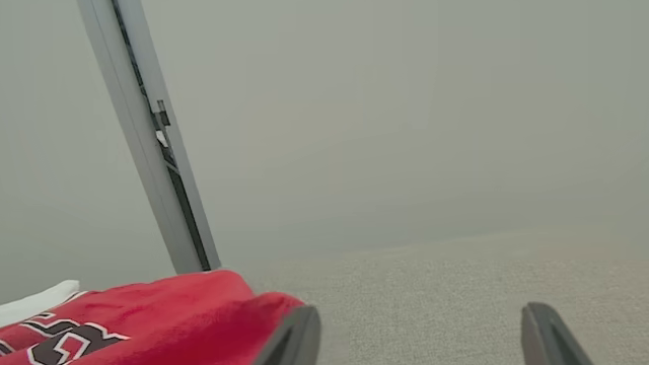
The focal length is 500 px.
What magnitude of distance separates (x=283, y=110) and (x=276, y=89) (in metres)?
0.03

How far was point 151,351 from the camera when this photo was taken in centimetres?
30.8

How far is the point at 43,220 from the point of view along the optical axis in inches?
32.43

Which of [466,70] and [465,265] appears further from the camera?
[466,70]

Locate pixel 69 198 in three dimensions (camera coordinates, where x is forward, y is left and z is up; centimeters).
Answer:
(80.9, 36.7, -2.8)

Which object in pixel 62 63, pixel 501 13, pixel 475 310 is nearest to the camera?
pixel 475 310

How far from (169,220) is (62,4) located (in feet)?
1.00

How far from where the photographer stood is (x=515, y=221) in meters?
0.76

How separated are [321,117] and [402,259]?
0.33 meters

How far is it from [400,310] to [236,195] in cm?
47.9

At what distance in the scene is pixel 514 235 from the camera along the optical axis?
48.6 centimetres

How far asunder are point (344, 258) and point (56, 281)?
56.7 centimetres

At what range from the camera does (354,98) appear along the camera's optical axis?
29.06 inches

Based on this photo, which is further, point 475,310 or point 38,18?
point 38,18

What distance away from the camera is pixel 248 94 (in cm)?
75.3

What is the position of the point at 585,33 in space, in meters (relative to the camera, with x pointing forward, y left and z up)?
(0.675, -0.352, 0.204)

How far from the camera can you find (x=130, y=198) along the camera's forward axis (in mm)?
803

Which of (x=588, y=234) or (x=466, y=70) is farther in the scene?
(x=466, y=70)

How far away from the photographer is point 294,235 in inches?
31.87

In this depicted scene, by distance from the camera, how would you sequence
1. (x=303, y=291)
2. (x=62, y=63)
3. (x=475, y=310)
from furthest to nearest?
(x=62, y=63)
(x=303, y=291)
(x=475, y=310)

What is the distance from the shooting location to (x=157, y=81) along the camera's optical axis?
762mm

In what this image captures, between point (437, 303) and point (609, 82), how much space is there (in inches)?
19.96

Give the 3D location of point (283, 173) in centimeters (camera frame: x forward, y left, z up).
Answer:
(78.1, 5.9, 1.1)
